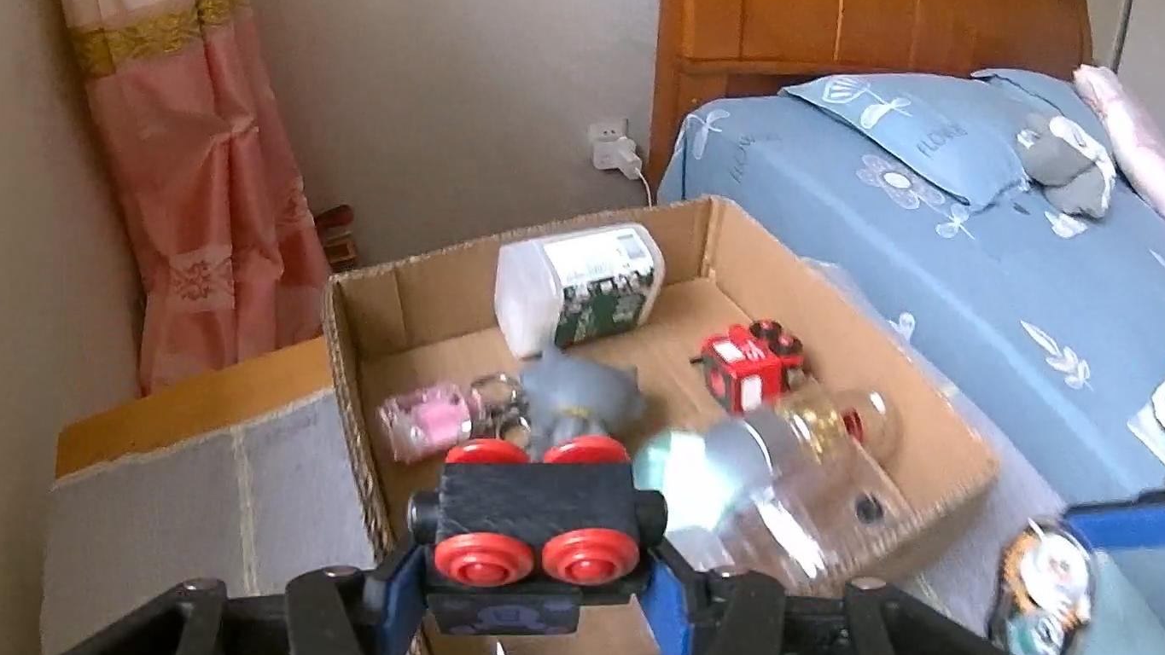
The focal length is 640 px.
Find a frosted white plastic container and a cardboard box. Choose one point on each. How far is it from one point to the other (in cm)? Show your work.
Frosted white plastic container: pixel (566, 289), depth ≈ 32.1 cm
Cardboard box: pixel (404, 324), depth ≈ 35.9 cm
Gap in the image plane ≈ 9.2 cm
Depth gap = 35.9 - 32.1 = 3.8 cm
Distance = √(gap in the image plane² + depth gap²) = √(9.2² + 3.8²) = 10.0 cm
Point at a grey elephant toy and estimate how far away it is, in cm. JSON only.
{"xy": [575, 397], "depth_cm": 28.2}
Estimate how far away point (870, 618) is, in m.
0.082
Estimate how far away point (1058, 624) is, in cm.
12.8
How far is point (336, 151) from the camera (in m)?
1.029
